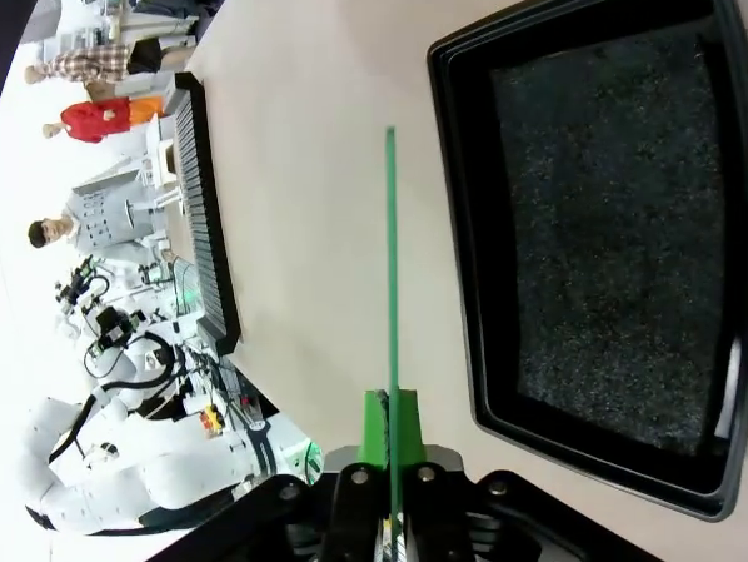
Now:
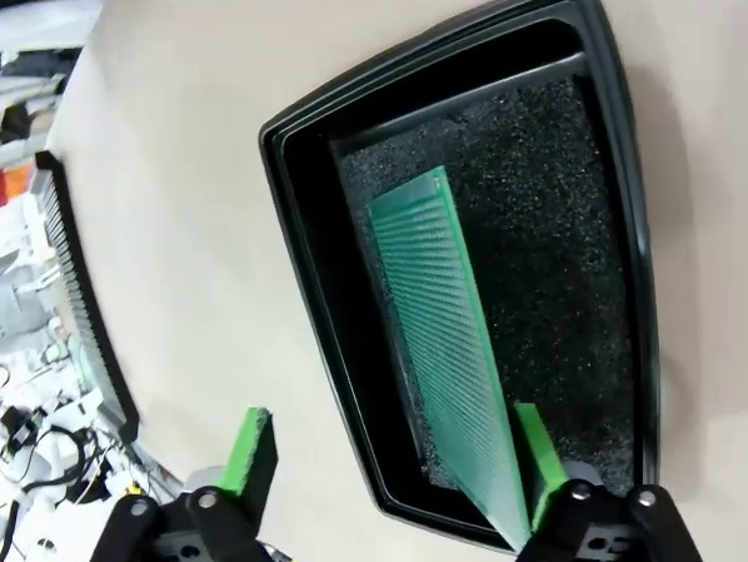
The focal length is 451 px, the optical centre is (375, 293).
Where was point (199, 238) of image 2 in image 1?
[343, 155]
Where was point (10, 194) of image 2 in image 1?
[133, 122]
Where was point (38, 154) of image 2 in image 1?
[177, 74]
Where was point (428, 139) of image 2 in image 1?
[573, 68]
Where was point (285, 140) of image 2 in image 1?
[451, 59]
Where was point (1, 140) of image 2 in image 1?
[129, 71]
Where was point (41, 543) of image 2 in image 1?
[105, 447]
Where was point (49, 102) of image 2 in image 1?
[181, 40]
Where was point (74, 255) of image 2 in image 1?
[203, 172]
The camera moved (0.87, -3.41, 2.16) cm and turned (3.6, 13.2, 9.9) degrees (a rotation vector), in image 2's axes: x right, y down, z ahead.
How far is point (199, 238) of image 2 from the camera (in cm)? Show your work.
Same point in image 1: (343, 155)
Lens distortion: too large to triangulate
Depth by eye ~ 30.4 cm
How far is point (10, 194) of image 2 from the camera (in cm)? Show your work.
Same point in image 1: (133, 122)
Lens distortion: too large to triangulate
Depth by eye ~ 316.6 cm
